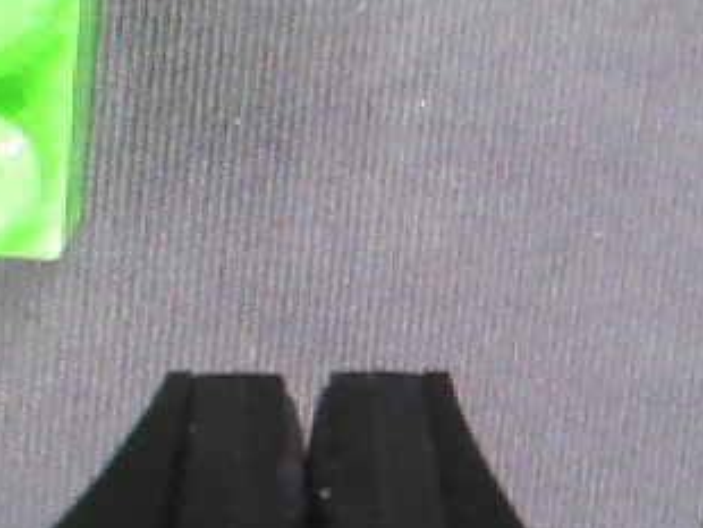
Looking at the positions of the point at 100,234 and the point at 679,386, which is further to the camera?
the point at 679,386

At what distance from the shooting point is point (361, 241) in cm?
24.9

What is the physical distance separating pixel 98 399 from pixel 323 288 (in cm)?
5.5

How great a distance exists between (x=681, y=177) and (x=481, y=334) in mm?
56

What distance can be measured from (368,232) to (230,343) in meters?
0.039

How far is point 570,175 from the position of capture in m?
0.251

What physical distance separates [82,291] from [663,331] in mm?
130

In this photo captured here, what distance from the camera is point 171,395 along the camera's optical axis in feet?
0.346

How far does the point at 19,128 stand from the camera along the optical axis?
0.640ft

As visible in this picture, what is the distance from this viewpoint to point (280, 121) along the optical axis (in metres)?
0.242

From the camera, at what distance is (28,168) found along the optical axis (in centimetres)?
19.2

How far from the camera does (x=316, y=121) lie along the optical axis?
0.243 m

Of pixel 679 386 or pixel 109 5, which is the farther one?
pixel 679 386

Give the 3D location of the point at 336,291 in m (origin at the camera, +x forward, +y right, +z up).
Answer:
(0.251, -0.003, -0.006)

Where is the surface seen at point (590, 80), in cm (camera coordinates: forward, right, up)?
(24.7, 5.3, 4.0)

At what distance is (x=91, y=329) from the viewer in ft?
0.807

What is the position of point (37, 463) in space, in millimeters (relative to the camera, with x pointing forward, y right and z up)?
(249, -69, -43)

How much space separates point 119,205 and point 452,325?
7.9 centimetres

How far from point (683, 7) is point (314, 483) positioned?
0.605ft

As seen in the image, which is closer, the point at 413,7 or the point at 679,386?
the point at 413,7

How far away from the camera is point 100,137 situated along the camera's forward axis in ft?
0.782
